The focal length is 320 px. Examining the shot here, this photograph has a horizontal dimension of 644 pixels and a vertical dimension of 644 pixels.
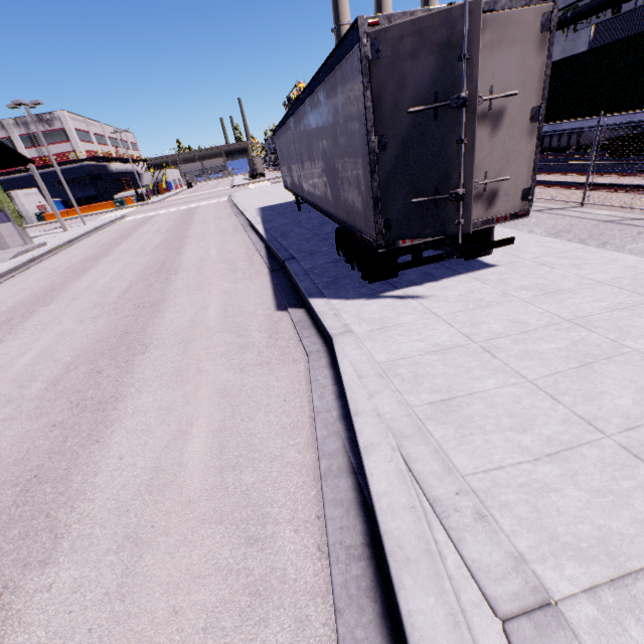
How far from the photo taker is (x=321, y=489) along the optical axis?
2854 mm

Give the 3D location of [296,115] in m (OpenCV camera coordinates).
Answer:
(-0.74, -5.96, 9.28)

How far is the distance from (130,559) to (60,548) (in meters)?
0.74

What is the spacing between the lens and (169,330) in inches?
258

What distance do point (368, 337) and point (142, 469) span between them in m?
3.12

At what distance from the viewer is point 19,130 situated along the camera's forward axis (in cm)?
5103

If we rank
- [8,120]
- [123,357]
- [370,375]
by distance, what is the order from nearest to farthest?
[370,375]
[123,357]
[8,120]

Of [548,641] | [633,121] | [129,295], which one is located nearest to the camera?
[548,641]

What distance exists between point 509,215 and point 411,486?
485 centimetres

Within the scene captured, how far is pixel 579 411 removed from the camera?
2857 mm

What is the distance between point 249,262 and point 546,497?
9.32 meters

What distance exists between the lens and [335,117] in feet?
18.6

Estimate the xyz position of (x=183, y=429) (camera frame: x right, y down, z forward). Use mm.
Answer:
(-1678, 1300, 3906)

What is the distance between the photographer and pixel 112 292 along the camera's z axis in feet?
31.9

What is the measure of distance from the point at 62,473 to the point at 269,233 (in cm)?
986

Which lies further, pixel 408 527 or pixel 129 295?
pixel 129 295

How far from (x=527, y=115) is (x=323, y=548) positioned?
19.8 feet

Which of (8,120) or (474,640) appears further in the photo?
(8,120)

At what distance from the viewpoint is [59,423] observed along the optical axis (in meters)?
4.43

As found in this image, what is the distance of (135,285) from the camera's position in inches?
393

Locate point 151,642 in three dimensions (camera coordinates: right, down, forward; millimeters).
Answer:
(-1131, 2125, 2135)

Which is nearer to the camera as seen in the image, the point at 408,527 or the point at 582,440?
the point at 408,527

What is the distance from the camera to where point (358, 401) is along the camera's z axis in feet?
11.1
